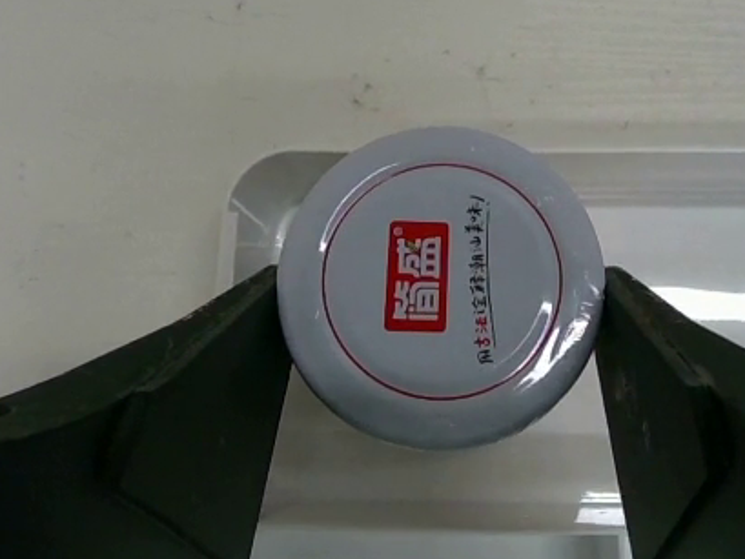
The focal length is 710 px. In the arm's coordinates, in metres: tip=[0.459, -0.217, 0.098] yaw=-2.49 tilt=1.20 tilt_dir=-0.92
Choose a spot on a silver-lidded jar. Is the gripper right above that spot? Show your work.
Silver-lidded jar: pixel (439, 283)
Where the gripper would land: (442, 284)
Offset right in the image ≈ -0.001 m
Offset up in the image ≈ -0.004 m
Image right, in the arm's axes = (cos(yaw), sin(yaw)) = (cos(-2.49), sin(-2.49)) = (-0.795, -0.606)
Image up, in the arm's axes = (-sin(yaw), cos(yaw)) = (0.606, -0.795)
Move = offset right × image right + offset up × image up = -0.001 × (-0.795, -0.606) + (-0.004) × (0.606, -0.795) = (-0.002, 0.004) m
Target = tip + move = (0.459, -0.217) + (-0.002, 0.004) = (0.457, -0.213) m
Distance to move = √((-0.002)² + 0.004²) = 0.004 m
Lined up (within 0.02 m)? 0.004 < 0.02, so yes
